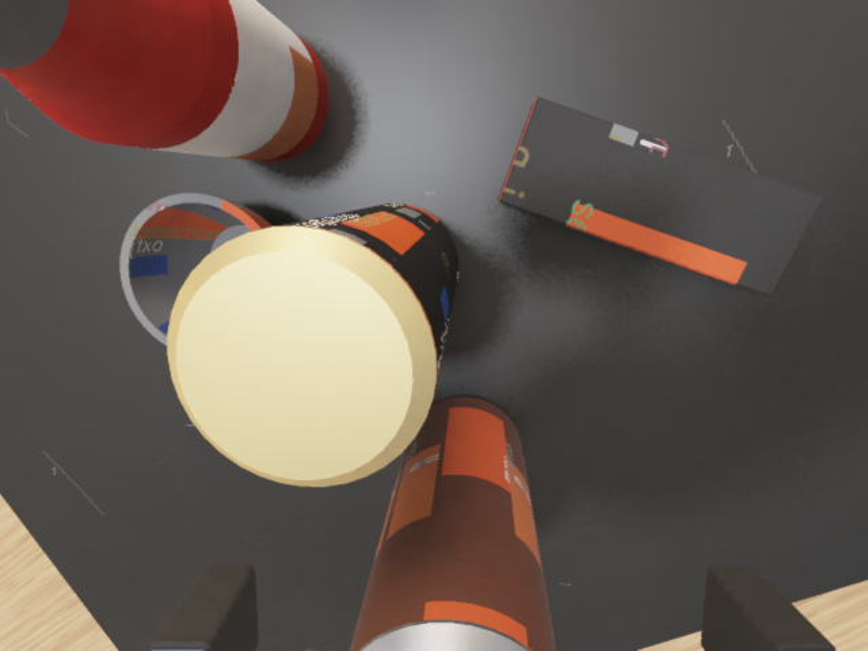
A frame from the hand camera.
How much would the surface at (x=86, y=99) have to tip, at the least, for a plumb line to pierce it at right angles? around 65°
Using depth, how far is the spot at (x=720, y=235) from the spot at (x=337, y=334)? around 16.2 cm
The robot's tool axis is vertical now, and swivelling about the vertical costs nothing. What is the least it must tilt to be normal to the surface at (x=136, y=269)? around 83°
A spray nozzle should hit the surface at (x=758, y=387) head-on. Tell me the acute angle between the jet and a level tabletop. around 90°
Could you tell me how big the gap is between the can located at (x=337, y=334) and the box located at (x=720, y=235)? around 2.4 cm
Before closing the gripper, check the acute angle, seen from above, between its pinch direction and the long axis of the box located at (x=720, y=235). around 18°
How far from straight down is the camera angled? around 16°
